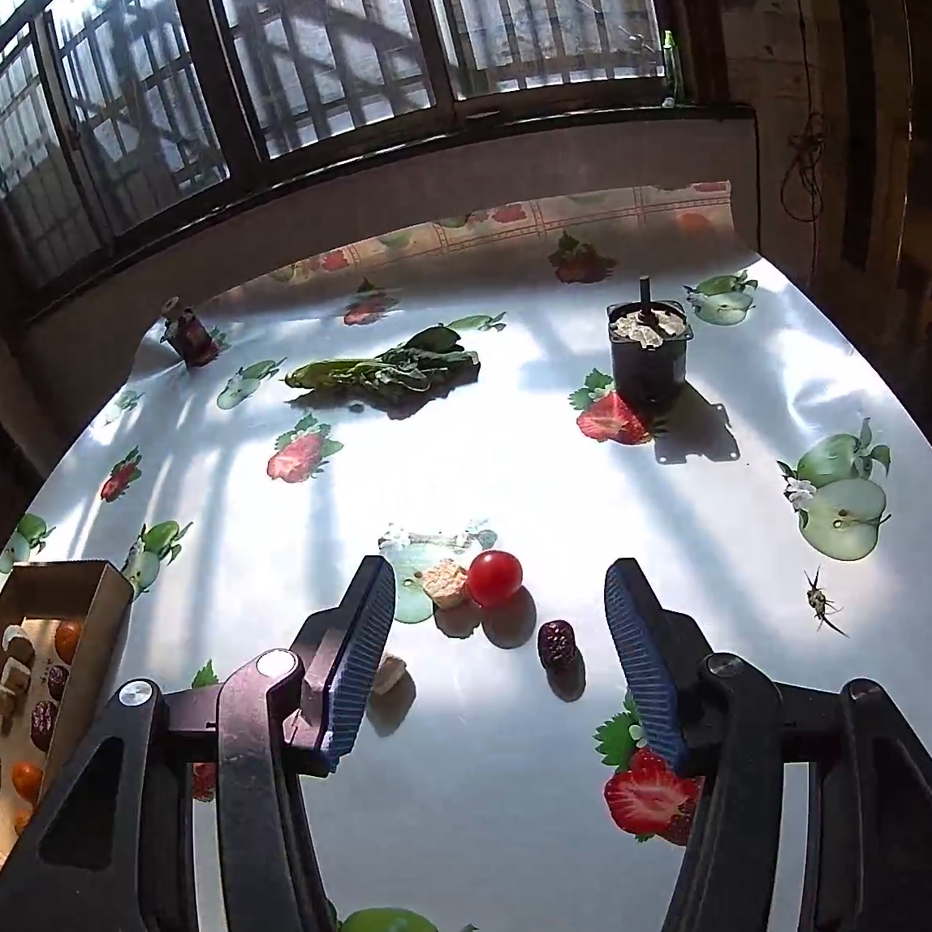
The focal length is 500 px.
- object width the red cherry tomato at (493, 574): 32mm
